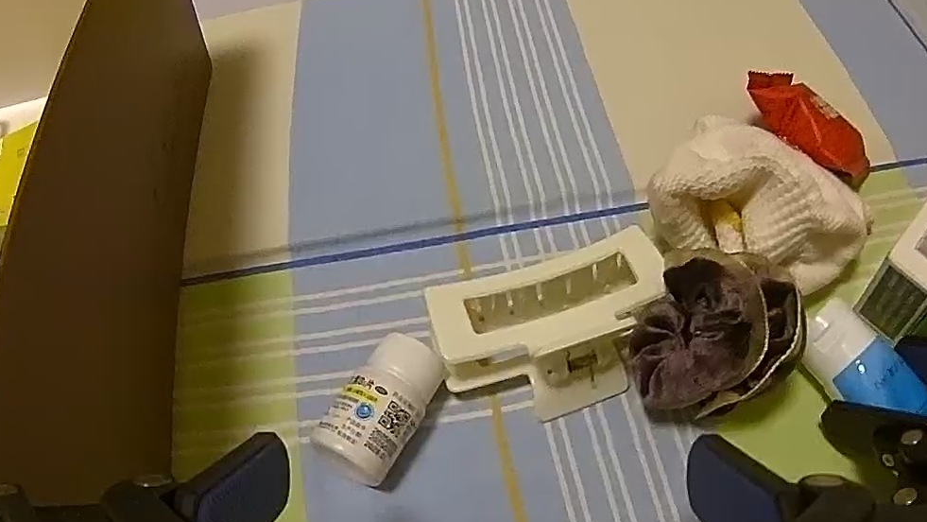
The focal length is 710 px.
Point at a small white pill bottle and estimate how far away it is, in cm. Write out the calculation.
Location: (373, 416)
Endpoints: (348, 382), (416, 429)
Size in the image = √((416 - 348)² + (429 - 382)²) = 83 px
Physical size ≈ 2.6 cm
Distance = focal length × physical size / size in the image = 710 × 2.6 / 83 = 22.2 cm
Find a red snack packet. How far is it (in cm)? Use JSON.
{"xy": [793, 109], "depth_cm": 28.4}
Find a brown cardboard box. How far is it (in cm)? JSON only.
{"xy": [16, 356], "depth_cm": 13.2}
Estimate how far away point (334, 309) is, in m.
0.26
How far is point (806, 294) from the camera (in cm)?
25.0
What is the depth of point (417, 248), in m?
0.28
